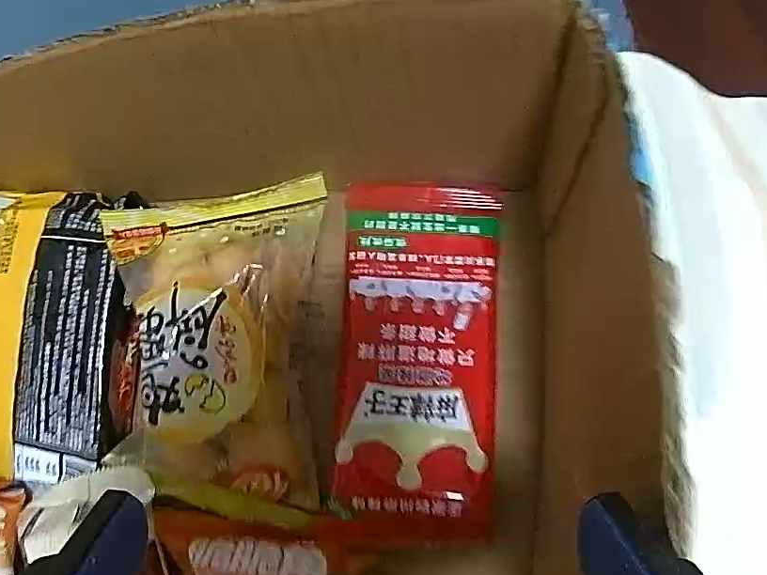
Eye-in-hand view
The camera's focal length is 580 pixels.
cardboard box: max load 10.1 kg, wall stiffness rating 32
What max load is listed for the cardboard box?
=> The listed max load is 10.1 kg.
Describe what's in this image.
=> A wrist or gripper camera looks down into a cardboard box holding several snack packets, with dark gripper fingertips at the bottom edge and white fabric to the right.
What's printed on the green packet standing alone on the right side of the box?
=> That packet is mainly red, not green, and it has Chinese text printed on it.
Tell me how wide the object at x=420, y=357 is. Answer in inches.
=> 2.1
